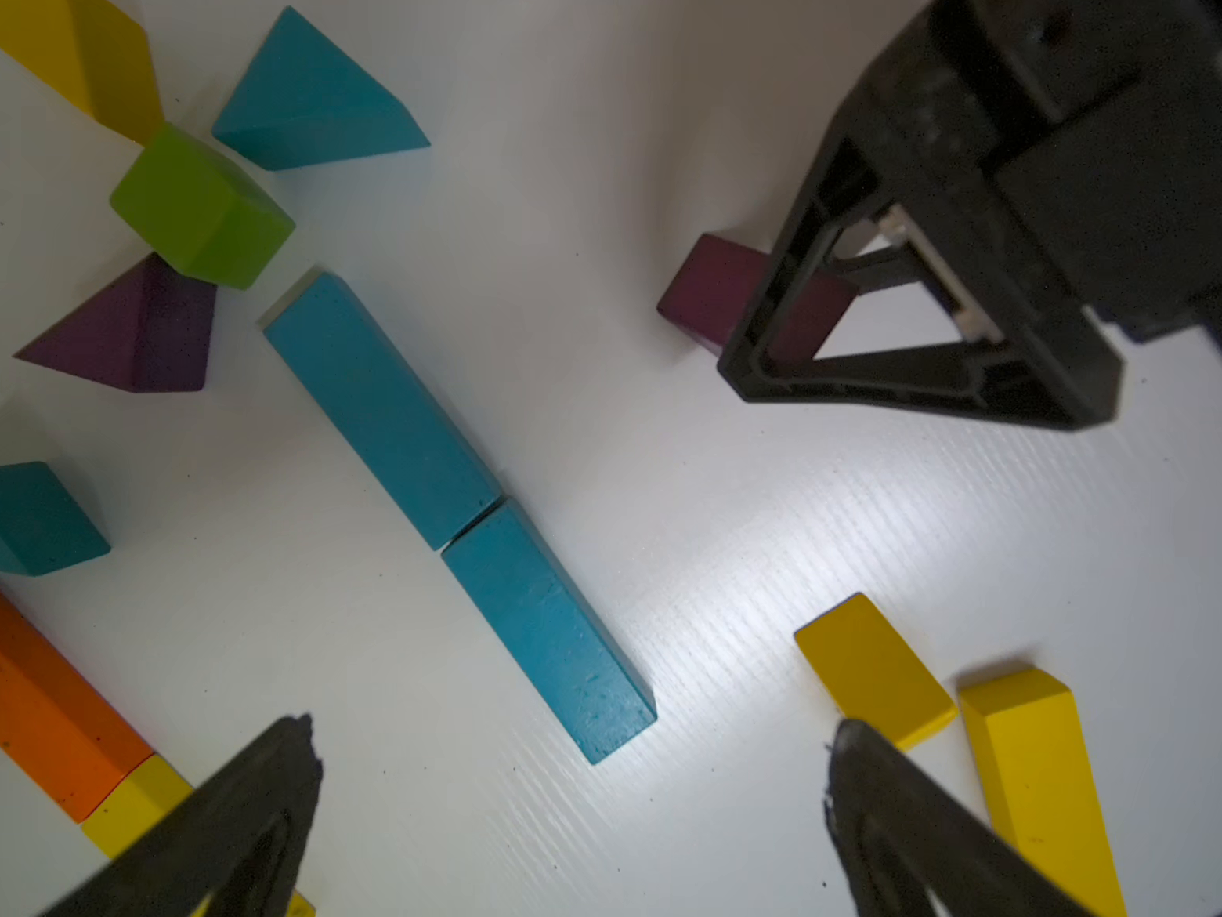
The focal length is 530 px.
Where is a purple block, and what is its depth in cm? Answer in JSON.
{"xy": [131, 341], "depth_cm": 16.0}
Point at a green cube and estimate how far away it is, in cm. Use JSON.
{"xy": [189, 201], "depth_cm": 15.4}
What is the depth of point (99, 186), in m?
0.184
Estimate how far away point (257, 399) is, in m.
0.191
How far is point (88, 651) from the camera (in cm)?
20.6
